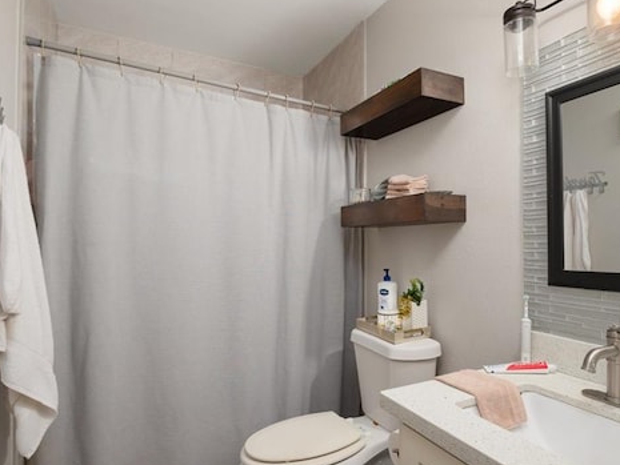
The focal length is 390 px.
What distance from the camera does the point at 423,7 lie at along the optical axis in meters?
1.68

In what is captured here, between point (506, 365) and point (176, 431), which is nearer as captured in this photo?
point (506, 365)

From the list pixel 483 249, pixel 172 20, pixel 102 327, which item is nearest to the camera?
pixel 483 249

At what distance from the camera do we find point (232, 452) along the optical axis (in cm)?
180

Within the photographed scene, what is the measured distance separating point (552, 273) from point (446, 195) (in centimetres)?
47

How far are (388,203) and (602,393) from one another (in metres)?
0.96

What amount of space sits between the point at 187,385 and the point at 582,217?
164cm

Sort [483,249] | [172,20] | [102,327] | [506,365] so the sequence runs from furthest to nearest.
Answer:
[172,20], [102,327], [483,249], [506,365]

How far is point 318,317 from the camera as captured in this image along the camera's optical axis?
1986 mm

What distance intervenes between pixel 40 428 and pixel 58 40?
201cm

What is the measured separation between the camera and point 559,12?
110cm

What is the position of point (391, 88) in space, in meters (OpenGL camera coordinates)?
(0.34, 0.58, -1.58)

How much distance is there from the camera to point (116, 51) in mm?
2414

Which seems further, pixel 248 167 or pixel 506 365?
pixel 248 167

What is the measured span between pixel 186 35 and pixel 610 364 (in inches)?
98.2

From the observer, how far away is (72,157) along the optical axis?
5.41 feet

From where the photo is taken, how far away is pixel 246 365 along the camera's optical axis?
6.04 ft

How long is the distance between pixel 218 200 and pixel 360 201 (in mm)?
661

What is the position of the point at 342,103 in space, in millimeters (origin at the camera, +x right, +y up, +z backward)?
(200, 762, -2326)

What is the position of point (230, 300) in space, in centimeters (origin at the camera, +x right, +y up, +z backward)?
(-36, -31, -183)

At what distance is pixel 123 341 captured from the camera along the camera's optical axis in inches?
65.4

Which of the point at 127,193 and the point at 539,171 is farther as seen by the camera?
the point at 127,193

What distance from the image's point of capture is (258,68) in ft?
8.91
